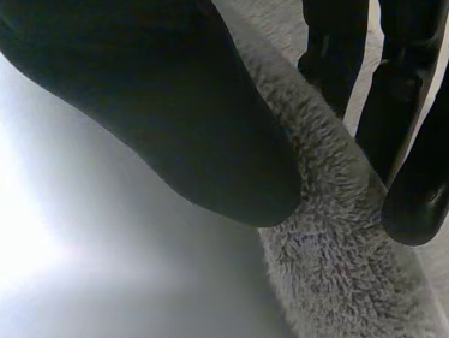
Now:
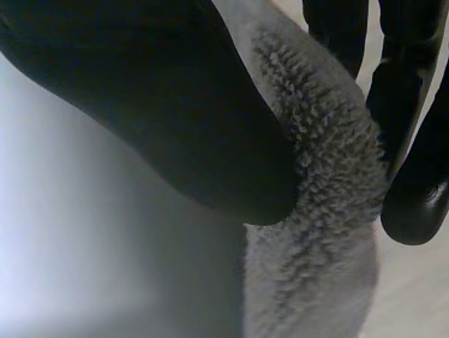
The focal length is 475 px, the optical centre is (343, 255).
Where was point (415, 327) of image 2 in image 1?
out of view
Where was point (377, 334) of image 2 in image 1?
out of view
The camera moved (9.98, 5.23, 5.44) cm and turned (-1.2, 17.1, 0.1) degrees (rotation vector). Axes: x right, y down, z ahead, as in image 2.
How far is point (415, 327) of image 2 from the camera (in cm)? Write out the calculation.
In image 1: out of view, so can't triangulate
Depth by eye ≈ 57.1 cm
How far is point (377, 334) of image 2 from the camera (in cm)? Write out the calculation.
In image 1: out of view, so can't triangulate
Depth by eye ≈ 58.7 cm
